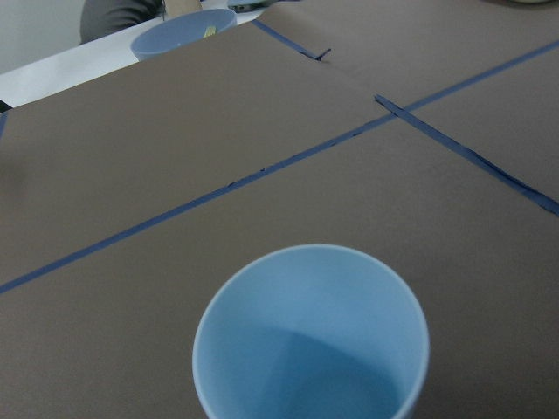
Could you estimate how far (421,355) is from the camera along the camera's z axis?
0.431ft

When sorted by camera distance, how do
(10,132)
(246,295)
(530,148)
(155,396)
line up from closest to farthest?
(246,295) < (155,396) < (530,148) < (10,132)

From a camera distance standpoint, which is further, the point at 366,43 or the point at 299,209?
the point at 366,43

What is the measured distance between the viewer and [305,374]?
0.195 metres

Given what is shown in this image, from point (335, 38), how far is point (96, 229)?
0.373 m

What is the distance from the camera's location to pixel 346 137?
357 mm

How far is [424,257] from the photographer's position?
246 mm

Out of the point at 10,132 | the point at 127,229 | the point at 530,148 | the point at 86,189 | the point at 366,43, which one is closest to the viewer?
the point at 530,148

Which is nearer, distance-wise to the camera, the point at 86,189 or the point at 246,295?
the point at 246,295

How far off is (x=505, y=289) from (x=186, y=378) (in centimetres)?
18.0

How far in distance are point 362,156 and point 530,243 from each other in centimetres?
13.9

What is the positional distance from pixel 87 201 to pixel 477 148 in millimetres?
334

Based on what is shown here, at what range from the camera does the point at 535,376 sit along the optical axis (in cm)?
18.4

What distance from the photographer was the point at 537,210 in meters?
0.252

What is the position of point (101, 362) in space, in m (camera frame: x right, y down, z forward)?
(-0.107, 0.091, 0.243)

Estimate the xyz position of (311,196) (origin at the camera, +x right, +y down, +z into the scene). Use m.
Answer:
(0.024, -0.011, 0.308)

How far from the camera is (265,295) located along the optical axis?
0.539 ft

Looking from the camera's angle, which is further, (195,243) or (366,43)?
(366,43)

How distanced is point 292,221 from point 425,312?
0.370 feet

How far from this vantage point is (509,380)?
7.32 inches

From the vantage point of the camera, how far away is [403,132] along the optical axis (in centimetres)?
34.3

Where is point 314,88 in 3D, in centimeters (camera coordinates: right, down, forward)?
(3.6, -13.2, 43.6)

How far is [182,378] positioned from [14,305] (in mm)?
159
